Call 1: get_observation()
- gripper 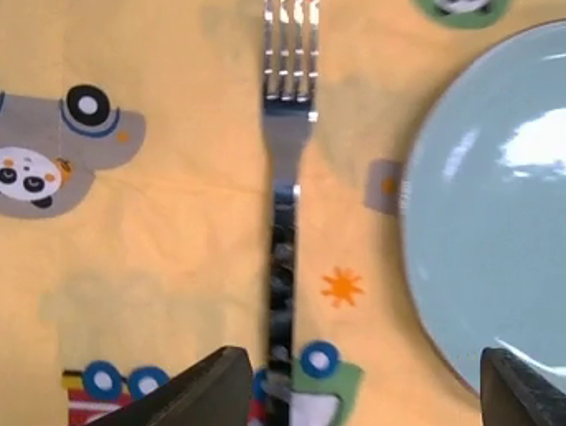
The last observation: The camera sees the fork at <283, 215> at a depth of 30 cm.
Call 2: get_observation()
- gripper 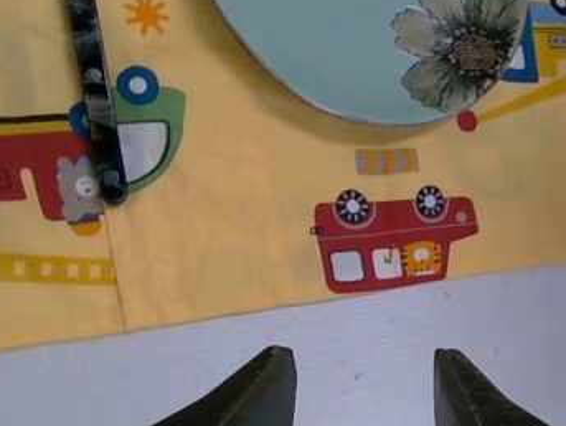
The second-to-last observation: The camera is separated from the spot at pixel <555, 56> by 30 cm.
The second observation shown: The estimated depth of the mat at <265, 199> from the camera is 34 cm.
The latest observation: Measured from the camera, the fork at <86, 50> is 31 cm away.
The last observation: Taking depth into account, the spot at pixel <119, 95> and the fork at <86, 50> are 2 cm apart.
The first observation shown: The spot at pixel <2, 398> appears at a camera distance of 30 cm.
